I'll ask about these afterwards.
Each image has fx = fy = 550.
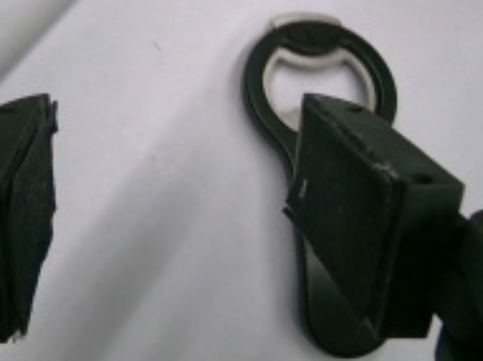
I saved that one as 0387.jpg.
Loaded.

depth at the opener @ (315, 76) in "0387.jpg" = 176 mm.
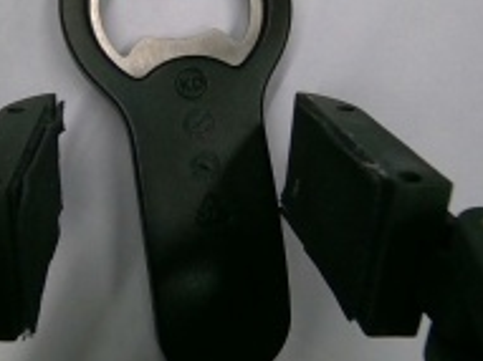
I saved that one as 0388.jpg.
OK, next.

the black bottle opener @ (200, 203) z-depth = 105 mm.
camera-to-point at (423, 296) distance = 79 mm.
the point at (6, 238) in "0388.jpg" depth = 63 mm.
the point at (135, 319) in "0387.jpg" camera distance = 148 mm.
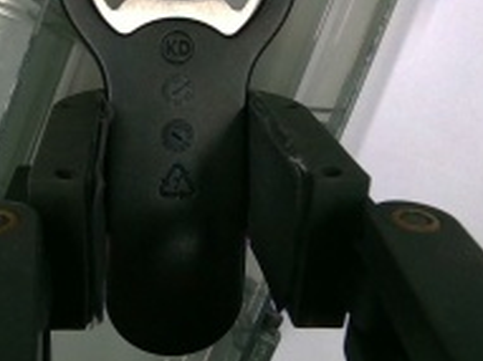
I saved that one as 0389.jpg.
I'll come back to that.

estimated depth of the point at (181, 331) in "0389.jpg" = 99 mm.
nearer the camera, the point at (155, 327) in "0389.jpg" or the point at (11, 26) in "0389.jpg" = The point at (155, 327) in "0389.jpg".
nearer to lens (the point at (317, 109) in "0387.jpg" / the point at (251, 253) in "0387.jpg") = The point at (317, 109) in "0387.jpg".
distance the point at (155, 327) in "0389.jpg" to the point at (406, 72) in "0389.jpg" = 100 mm.
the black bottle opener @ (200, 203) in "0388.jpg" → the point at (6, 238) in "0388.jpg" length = 47 mm.
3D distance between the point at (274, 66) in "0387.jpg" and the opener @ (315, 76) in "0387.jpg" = 13 mm.
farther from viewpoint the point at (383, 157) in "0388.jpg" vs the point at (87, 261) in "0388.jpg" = The point at (87, 261) in "0388.jpg".
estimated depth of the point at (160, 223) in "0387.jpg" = 155 mm.
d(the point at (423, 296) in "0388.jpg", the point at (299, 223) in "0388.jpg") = 26 mm.
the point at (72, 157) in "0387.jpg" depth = 152 mm.
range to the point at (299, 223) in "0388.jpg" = 101 mm.
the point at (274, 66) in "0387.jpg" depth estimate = 173 mm.
